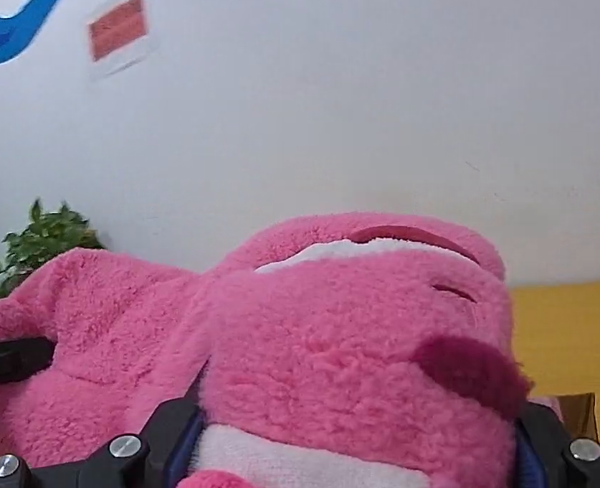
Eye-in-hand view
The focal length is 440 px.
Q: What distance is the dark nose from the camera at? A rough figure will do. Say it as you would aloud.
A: Seven centimetres.
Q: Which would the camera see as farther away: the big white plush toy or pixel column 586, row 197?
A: Not in view.
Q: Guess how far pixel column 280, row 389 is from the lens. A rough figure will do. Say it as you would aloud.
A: Eight centimetres.
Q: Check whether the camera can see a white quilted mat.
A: No.
